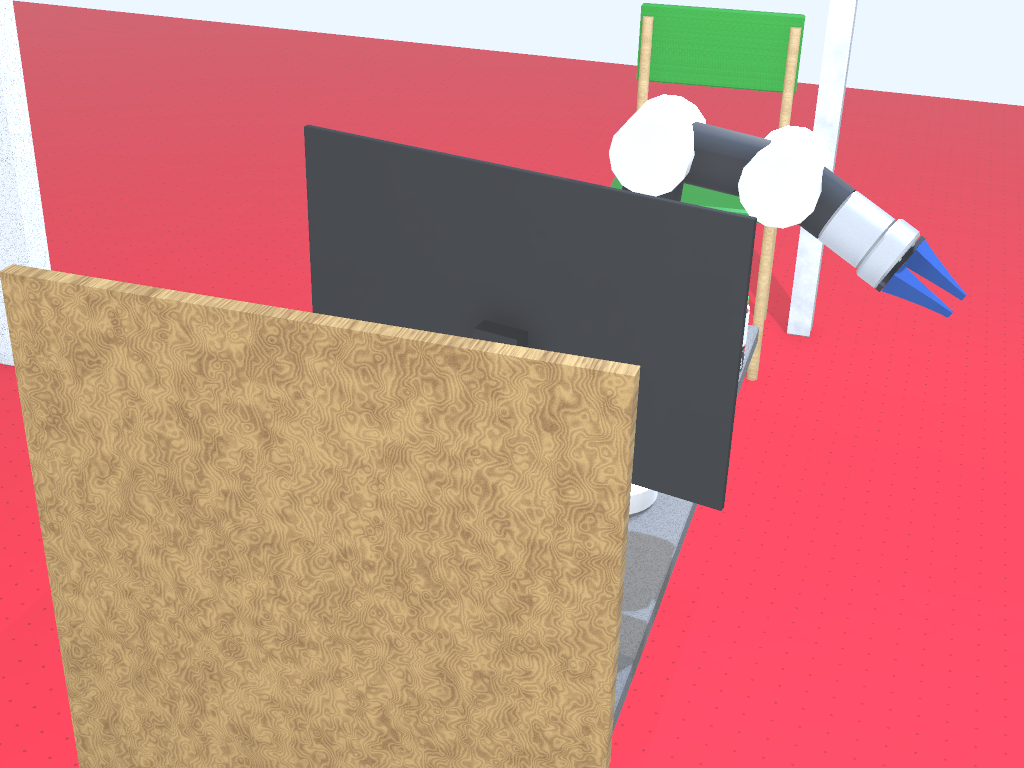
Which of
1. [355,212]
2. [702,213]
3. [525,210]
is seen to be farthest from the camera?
[355,212]

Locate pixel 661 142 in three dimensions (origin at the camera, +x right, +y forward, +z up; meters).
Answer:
(0.159, 1.463, 0.258)

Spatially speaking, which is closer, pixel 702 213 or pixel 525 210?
pixel 702 213

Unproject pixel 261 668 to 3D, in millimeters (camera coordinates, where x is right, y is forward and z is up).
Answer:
(-255, 1394, -289)

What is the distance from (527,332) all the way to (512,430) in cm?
33.9

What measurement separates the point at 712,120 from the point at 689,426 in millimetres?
4327

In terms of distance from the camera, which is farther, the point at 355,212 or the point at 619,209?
the point at 355,212

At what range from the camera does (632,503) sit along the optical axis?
1.680 m

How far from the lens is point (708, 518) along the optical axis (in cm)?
296.3

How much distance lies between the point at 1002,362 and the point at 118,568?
2.862m

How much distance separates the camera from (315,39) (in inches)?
260.06

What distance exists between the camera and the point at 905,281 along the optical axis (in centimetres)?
146.2

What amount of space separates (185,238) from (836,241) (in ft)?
10.353

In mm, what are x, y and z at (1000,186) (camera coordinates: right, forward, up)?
(1761, 4942, 712)

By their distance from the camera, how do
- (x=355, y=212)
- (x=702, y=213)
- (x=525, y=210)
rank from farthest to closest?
(x=355, y=212), (x=525, y=210), (x=702, y=213)

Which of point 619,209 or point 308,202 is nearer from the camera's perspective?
point 619,209

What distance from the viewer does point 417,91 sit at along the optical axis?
585.0 centimetres

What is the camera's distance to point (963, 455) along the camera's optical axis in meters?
3.229

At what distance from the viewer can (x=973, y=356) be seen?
370.1 cm

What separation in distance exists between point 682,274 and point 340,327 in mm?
379

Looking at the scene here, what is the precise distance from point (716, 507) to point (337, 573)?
422 millimetres

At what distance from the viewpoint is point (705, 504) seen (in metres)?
1.476

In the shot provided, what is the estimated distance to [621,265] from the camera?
1409 mm
